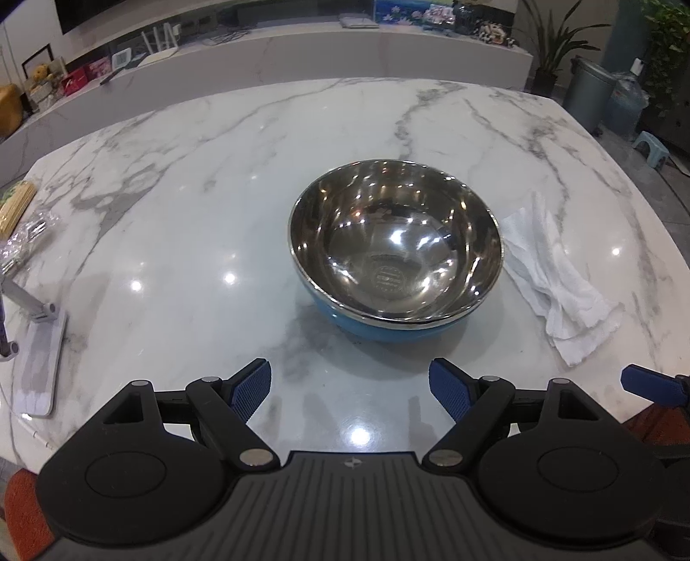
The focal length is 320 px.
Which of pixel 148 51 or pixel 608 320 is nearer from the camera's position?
pixel 608 320

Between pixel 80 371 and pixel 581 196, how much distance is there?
59.3 centimetres

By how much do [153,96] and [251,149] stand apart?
4.490ft

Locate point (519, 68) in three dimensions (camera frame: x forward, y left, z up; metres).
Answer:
(1.204, -0.863, 1.129)

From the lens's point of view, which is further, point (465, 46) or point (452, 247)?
point (465, 46)

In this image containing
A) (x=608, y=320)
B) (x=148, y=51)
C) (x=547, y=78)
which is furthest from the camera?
(x=547, y=78)

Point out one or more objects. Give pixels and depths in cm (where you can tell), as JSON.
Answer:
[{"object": "crumpled white cloth", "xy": [556, 281], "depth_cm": 23.5}, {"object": "bowl", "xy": [394, 246], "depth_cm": 22.7}, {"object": "white phone stand", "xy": [29, 358]}, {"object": "white marble table", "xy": [193, 215], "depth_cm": 29.6}]

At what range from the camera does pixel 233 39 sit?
3.482 ft

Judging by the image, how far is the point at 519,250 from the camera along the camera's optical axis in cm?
26.1

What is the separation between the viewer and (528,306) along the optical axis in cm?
24.5

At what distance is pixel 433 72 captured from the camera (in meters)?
1.258

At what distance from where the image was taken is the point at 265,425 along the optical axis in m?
0.194

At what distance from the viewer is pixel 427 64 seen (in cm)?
122.4

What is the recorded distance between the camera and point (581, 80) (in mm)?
1123

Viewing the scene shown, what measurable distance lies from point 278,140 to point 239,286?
0.713ft

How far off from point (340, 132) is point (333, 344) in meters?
0.281

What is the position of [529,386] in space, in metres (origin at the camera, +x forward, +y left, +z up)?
(0.208, -0.134, -0.074)

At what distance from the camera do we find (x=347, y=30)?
1076mm
